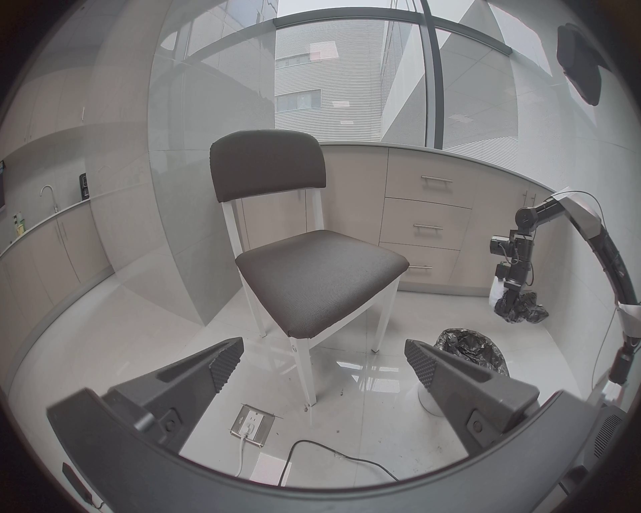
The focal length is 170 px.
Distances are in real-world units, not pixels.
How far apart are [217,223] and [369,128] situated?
1196mm

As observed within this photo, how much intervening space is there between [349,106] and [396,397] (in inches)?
66.16

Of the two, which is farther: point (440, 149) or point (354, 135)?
point (354, 135)

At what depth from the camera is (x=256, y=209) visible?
88.9 centimetres

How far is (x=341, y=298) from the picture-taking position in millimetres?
309

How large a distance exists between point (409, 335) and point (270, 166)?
892 mm

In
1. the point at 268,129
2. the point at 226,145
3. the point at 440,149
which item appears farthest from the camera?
the point at 440,149

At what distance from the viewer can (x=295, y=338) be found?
10.27 inches

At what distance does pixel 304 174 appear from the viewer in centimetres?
55.5

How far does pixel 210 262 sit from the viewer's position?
0.762 meters

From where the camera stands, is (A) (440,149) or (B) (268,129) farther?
(A) (440,149)

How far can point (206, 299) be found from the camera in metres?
0.746

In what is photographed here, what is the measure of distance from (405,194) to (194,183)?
922 mm

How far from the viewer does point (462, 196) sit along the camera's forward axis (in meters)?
0.641

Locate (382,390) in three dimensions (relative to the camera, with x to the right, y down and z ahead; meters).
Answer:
(0.220, 0.480, 0.506)

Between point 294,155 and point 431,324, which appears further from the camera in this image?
point 431,324

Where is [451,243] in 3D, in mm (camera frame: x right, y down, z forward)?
(667, -65, 756)

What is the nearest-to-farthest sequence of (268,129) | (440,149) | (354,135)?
(268,129) → (440,149) → (354,135)

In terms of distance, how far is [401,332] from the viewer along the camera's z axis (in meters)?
0.738

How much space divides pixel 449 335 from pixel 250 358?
2.408 feet

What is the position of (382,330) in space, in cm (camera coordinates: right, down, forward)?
(22.6, 27.4, 58.9)

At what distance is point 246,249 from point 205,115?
759 mm

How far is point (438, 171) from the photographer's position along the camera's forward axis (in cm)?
62.4
